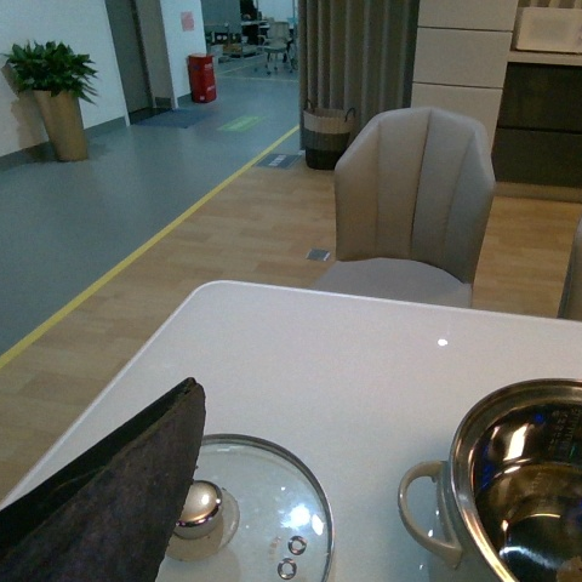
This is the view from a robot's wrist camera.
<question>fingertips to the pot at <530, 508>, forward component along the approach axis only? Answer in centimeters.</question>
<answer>19.8 centimeters</answer>
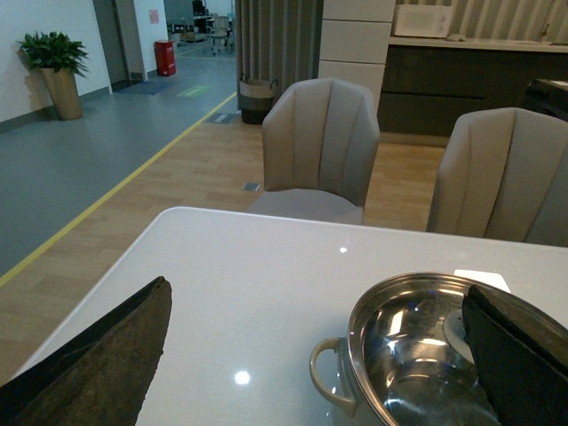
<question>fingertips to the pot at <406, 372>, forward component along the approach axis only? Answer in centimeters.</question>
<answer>19.6 centimeters</answer>
